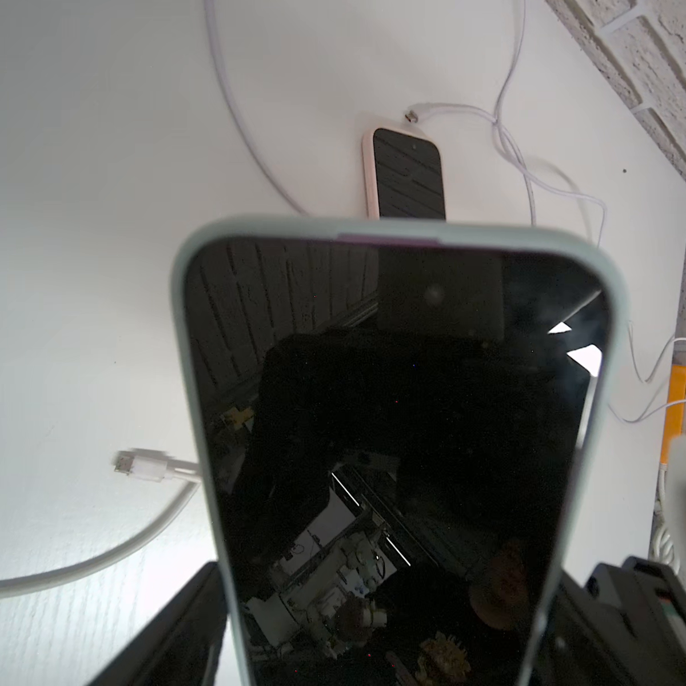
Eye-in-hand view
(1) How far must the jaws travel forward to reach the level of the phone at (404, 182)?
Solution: 26.8 centimeters
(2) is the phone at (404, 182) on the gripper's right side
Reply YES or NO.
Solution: YES
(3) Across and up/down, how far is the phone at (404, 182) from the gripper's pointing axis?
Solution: right by 1.7 centimeters, then up by 6.4 centimeters
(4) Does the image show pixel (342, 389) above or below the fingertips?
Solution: above
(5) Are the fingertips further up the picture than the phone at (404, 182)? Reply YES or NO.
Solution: NO
